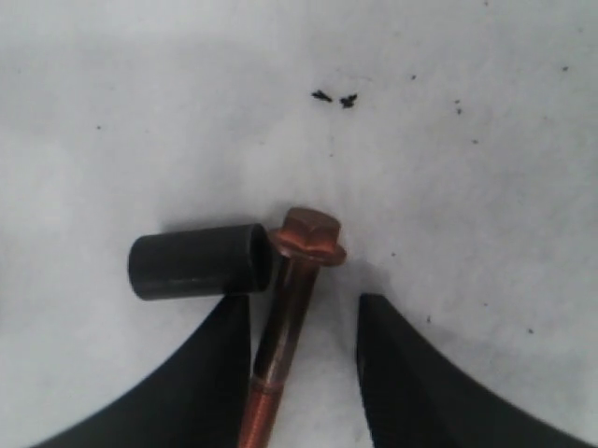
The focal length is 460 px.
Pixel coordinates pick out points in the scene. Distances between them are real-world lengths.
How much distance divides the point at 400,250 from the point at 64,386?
0.341 ft

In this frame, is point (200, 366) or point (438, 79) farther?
point (438, 79)

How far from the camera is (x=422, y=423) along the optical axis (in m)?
0.07

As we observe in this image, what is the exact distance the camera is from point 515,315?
0.11m

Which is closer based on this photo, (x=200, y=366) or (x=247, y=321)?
(x=200, y=366)

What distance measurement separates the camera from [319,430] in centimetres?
12.2

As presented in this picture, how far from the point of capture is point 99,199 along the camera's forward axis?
0.422ft

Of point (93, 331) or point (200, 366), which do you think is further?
point (93, 331)

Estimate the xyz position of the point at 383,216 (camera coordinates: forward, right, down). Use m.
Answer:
(0.115, 0.021, 0.003)

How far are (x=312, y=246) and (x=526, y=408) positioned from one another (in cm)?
6.5

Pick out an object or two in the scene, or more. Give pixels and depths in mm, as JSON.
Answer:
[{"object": "bolt", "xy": [281, 327], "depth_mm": 111}]

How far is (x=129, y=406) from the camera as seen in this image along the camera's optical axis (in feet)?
0.23

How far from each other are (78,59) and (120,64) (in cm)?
1.2

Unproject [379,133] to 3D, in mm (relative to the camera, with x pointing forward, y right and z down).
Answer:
(114, 20, -18)

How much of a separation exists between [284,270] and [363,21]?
0.06 meters

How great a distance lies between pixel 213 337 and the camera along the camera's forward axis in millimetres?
92

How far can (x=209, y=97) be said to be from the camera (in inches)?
4.75

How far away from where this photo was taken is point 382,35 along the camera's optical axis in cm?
11.2
